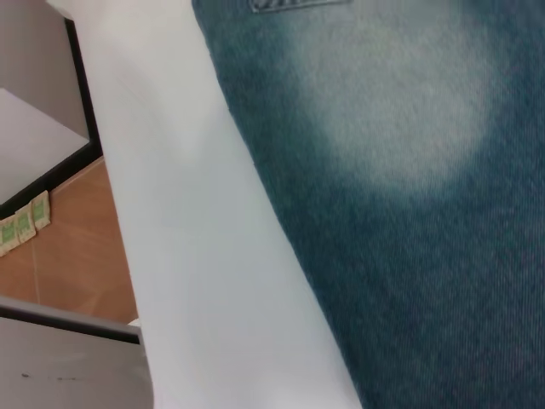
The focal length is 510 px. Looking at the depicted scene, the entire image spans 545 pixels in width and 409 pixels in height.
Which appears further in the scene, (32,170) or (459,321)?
(32,170)

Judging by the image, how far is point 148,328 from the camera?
277mm

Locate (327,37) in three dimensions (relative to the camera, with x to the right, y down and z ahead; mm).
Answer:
(28, -95, 291)

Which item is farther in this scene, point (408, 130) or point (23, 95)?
point (23, 95)

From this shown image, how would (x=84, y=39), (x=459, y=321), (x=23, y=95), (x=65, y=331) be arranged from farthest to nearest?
(x=23, y=95) → (x=65, y=331) → (x=84, y=39) → (x=459, y=321)

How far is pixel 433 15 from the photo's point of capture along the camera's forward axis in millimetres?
266

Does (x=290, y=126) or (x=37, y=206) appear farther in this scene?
(x=37, y=206)

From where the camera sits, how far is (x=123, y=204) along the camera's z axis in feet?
1.04

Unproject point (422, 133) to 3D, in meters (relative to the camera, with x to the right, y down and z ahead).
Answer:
(0.069, -0.035, 0.247)

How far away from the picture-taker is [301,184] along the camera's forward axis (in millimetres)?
265

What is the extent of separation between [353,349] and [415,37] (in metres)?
0.16

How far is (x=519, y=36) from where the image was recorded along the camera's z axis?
24.3 cm

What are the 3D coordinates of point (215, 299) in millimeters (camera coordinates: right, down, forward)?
(-32, 48, 265)

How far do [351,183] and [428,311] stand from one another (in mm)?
71

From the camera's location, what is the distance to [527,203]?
0.710ft

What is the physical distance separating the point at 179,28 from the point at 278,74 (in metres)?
0.10

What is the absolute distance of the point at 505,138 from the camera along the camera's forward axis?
0.753ft

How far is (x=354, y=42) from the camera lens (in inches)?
11.08

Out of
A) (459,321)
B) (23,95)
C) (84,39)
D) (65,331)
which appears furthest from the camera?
(23,95)

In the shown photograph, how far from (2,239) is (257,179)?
1485 mm

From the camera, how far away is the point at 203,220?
0.28 metres

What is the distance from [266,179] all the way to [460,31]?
0.12 metres

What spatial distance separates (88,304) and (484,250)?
124.2cm
